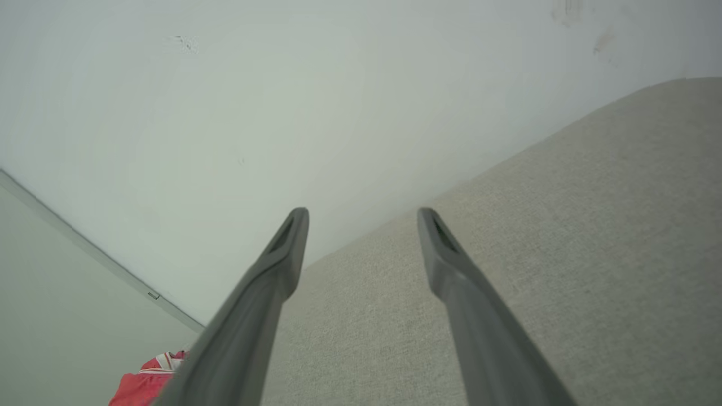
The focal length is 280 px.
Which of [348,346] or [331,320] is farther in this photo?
[331,320]

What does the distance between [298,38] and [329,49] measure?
6.6 cm

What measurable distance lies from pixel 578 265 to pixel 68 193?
1207 millimetres

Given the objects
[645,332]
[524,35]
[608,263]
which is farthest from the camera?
[524,35]

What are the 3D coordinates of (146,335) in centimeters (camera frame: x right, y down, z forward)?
(-69.4, 44.2, 86.3)

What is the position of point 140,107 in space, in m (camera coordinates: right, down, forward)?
(-0.529, -0.223, 0.643)

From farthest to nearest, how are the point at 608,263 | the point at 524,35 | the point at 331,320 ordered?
the point at 524,35, the point at 331,320, the point at 608,263

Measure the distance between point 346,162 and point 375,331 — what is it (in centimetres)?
42.4

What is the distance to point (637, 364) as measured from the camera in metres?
0.15

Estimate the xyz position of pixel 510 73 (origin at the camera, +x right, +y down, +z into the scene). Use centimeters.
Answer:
(29.8, -25.1, 53.1)

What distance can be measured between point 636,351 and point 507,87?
20.33 inches

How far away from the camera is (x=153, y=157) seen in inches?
27.59

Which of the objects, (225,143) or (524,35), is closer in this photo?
(524,35)

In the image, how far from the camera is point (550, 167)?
1.120 feet

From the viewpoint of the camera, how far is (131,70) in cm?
60.5

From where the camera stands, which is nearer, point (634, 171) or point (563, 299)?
point (563, 299)

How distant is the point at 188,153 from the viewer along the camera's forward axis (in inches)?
26.94

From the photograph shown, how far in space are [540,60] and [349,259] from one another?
524 mm

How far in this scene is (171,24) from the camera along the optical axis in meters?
0.55

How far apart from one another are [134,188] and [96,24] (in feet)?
1.32

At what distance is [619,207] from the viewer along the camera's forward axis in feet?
0.78

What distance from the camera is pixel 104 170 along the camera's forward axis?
735 millimetres

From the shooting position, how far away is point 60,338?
740 mm
